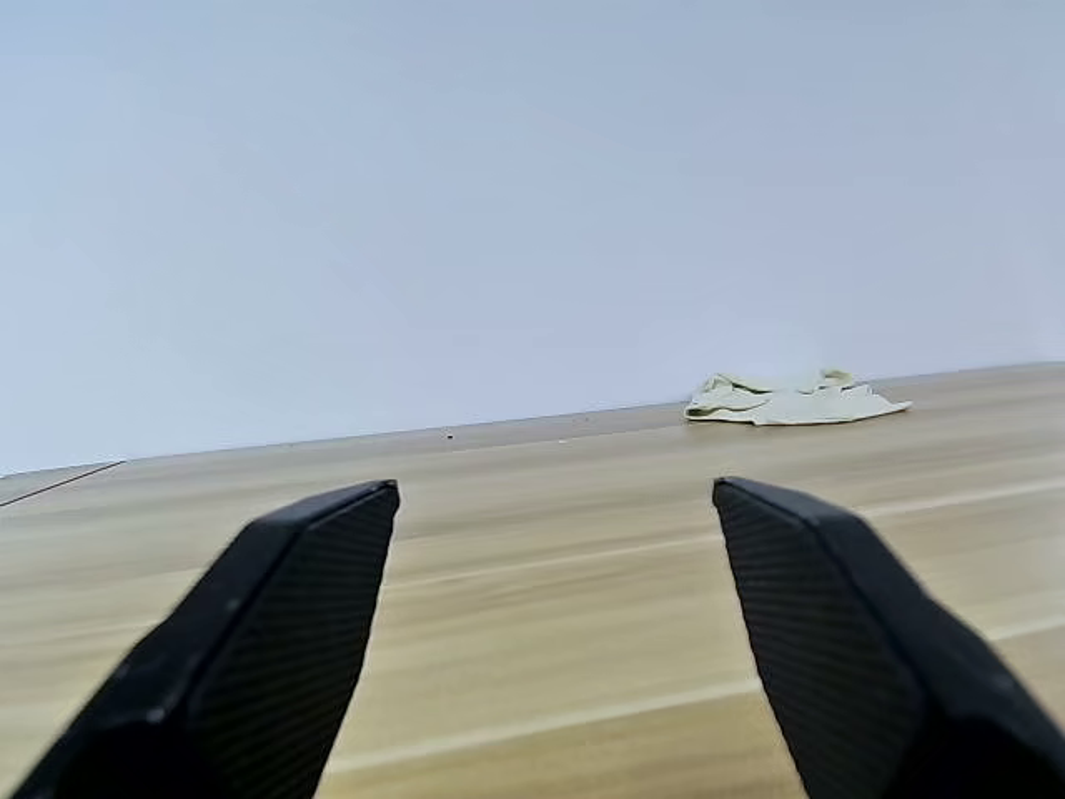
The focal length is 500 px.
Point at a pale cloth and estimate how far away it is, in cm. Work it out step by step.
Pixel: (796, 397)
Edges: (685, 403), (880, 394)
Size in pixels = √((880 - 685)² + (403 - 394)²) = 195 px
Actual size ≈ 21.6 cm
Depth = focal length × actual size / size in pixels = 500 × 21.6 / 195 = 55.4 cm
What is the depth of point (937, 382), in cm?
61.0
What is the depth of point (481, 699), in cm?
16.3
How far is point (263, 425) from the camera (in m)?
0.537
